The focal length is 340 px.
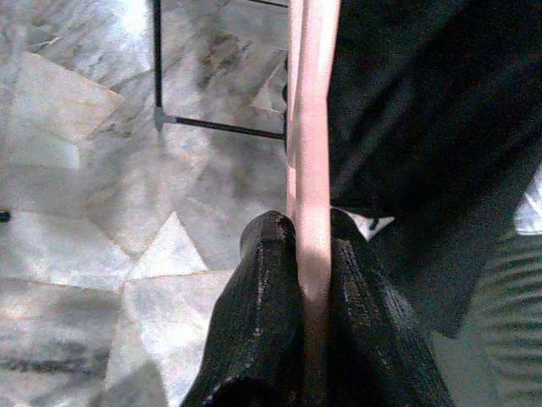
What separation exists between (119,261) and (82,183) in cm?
22.2

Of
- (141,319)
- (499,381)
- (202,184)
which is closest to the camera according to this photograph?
(499,381)

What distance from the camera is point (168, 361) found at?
65.9 cm

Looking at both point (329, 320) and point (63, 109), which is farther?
point (63, 109)

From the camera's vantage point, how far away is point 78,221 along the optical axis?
2.511 feet

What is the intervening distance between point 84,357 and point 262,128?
0.689 m

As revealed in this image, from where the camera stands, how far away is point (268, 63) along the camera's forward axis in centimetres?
114.3

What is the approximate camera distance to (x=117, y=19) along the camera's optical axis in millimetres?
1119

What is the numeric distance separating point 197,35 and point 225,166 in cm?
53.9

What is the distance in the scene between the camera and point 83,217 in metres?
0.772

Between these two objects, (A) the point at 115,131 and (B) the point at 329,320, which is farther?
(A) the point at 115,131

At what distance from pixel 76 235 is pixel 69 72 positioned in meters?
0.507

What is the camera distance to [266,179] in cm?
90.8

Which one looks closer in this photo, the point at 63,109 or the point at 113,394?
the point at 113,394

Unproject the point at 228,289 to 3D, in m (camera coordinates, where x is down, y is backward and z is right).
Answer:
(0.017, -0.067, -0.008)

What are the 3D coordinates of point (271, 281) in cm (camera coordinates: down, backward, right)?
(1.5, -6.2, 0.0)

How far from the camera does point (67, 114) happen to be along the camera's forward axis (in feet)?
2.938

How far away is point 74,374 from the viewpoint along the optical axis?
624mm

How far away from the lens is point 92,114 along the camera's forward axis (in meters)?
0.911

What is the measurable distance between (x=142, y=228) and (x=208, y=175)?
209 mm

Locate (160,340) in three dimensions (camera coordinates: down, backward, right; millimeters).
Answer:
(277, -676, -217)

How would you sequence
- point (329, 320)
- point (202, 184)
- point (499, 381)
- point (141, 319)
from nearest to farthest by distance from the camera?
point (329, 320) → point (499, 381) → point (141, 319) → point (202, 184)

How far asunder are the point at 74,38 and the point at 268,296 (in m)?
1.250
